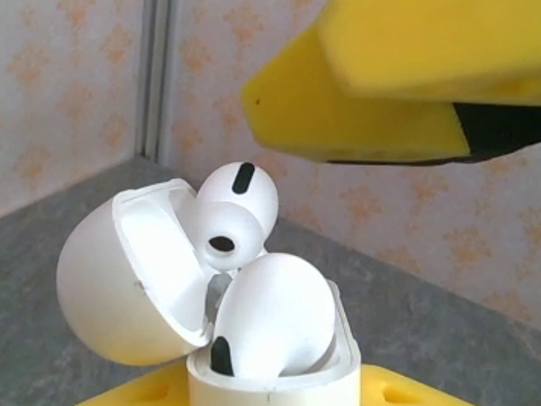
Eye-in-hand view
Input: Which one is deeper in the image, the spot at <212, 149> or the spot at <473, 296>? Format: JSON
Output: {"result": "spot at <212, 149>"}
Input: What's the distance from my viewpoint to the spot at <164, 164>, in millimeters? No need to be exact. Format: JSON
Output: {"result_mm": 905}
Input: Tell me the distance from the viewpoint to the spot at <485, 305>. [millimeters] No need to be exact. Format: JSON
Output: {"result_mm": 742}
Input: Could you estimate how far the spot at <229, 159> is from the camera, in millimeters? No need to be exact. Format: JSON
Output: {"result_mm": 858}
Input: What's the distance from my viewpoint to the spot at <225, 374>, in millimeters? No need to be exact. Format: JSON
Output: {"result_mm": 69}
